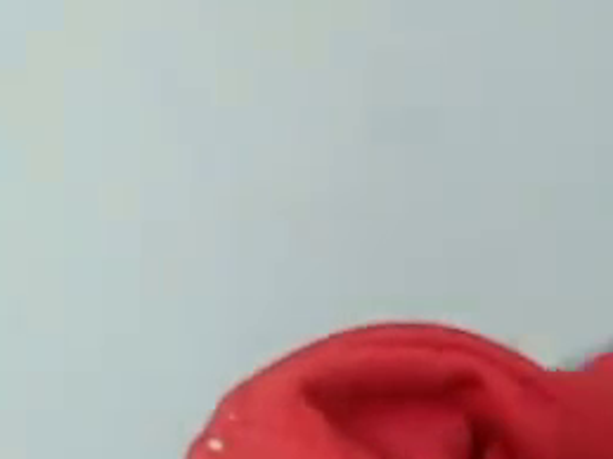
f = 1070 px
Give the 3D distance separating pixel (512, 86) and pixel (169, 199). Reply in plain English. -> Somewhere around 6.4 inches.
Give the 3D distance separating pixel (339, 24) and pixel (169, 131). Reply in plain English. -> Somewhere around 3.3 inches.
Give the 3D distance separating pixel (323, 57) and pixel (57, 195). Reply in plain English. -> Somewhere around 4.9 inches.
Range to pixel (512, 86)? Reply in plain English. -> Pixel (512, 86) sits about 19.3 inches away.
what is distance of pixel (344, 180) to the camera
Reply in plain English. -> Depth: 19.3 inches.
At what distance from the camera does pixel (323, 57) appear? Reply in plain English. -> 18.5 inches.
